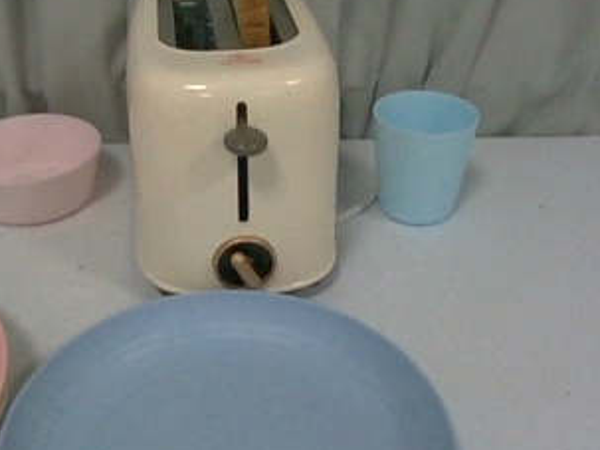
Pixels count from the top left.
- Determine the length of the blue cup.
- 10.5 centimeters.
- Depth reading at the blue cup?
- 58.8 centimeters.
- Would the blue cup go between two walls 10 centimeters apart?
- Yes.
